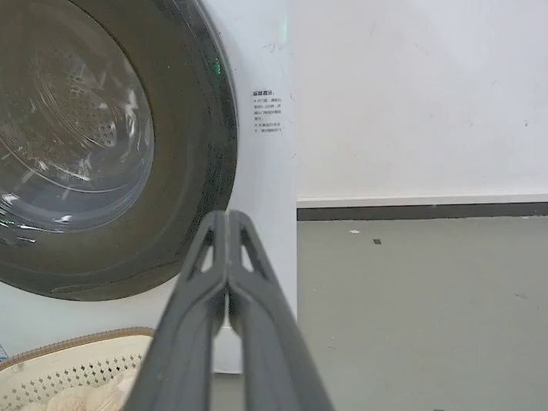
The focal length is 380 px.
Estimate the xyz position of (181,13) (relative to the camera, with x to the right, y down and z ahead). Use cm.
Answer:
(-8.2, -17.2, 32.7)

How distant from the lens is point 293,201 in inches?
18.25

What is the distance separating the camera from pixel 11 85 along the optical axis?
0.436 metres

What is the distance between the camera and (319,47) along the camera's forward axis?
82.8 cm

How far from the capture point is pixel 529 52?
0.846 m

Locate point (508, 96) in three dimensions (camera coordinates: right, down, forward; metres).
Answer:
(0.514, -0.242, 0.892)

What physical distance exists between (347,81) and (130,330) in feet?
2.233

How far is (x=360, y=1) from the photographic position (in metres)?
0.784

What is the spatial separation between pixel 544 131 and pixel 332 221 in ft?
1.733

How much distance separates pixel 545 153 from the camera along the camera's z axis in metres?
0.962

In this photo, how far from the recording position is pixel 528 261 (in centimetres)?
91.5

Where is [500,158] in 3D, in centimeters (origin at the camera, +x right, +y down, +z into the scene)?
(53.7, -11.2, 96.7)

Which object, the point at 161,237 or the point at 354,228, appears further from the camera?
the point at 354,228

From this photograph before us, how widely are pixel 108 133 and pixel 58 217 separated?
0.146 metres

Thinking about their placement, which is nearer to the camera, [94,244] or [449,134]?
[94,244]

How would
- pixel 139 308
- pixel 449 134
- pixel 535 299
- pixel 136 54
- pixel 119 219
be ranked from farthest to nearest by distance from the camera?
pixel 449 134 > pixel 535 299 > pixel 139 308 > pixel 119 219 > pixel 136 54

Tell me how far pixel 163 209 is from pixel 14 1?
281 millimetres

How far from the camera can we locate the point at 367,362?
2.279ft

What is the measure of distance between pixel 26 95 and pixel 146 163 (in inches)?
7.19

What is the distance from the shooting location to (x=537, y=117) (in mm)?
918

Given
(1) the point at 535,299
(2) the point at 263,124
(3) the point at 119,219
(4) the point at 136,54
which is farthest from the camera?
(1) the point at 535,299

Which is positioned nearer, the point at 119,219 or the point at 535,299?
the point at 119,219

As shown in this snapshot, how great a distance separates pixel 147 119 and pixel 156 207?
0.112 meters
